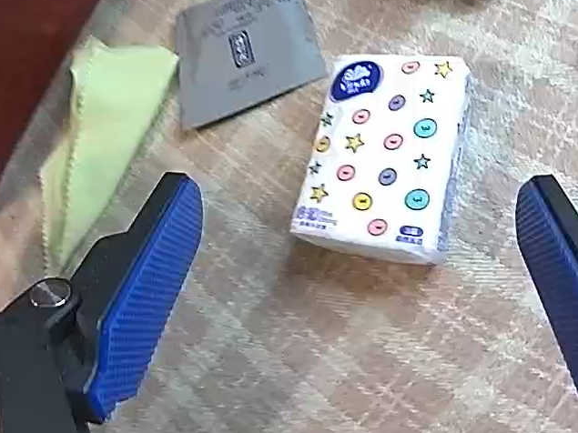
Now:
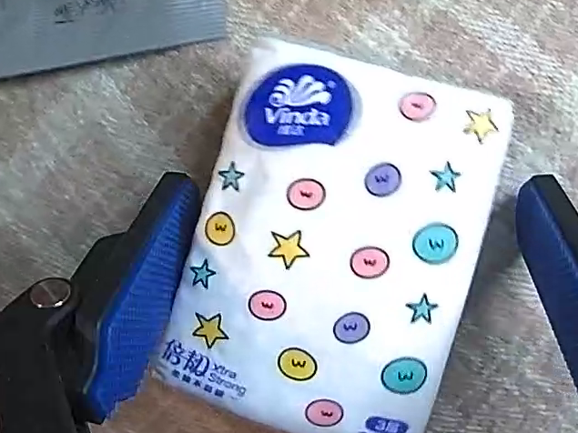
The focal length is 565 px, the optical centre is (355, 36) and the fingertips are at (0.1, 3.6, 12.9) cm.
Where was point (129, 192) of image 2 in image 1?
[283, 167]
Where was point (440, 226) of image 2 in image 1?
[427, 119]
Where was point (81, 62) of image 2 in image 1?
[247, 107]
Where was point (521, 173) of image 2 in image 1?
[496, 106]
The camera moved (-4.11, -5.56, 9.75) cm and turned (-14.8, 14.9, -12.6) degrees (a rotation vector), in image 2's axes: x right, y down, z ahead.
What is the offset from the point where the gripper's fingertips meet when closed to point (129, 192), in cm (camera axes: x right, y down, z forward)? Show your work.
Match in image 1: (283, 167)
Lens distortion: noticeable, but triangulation still works here
Without the rotation = (283, 167) rotated by (14.8, -14.9, 12.6) degrees = (116, -13)
Parallax in y = -13 − 192 = -205 px
Pixels from centre = -13 − 36 = -49 px
Depth = (focal length × move down − pixels from centre × move ahead) / parallax = (565 × (-5.56) − (-49) × 9.75) / (-205) = (-3141.4 − (-477.75)) / (-205) = -2663.65 / (-205) = 13.0 cm
Right of the camera ≈ -5.7 cm
Down from the camera ≈ 3.9 cm
From the fingertips = (right, down, depth) − fingertips = (-5.7, 3.9, 13.0) − (0.1, 3.6, 12.9) = (-5.8, 0.3, 0.1) cm
Between the fingers? no
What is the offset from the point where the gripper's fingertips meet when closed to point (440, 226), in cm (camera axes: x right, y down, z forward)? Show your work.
Match in image 1: (427, 119)
Lens distortion: small
Without the rotation = (427, 119) rotated by (14.8, -14.9, 12.6) degrees = (276, -30)
Parallax in y = -30 − 226 = -256 px
Pixels from centre = -30 − 36 = -66 px
Depth = (focal length × move down − pixels from centre × move ahead) / parallax = (565 × (-5.56) − (-66) × 9.75) / (-256) = (-3141.4 − (-643.5)) / (-256) = -2497.9 / (-256) = 9.8 cm
Right of the camera = (x − centre x) × depth / focal length = (440 − 355) × 9.8 / 565 = 1.5 cm
Down from the camera = (y − centre y) × depth / focal length = (226 − 36) × 9.8 / 565 = 3.3 cm
From the fingertips = (right, down, depth) − fingertips = (1.5, 3.3, 9.8) − (0.1, 3.6, 12.9) = (1.4, -0.3, -3.1) cm
Between the fingers? maybe
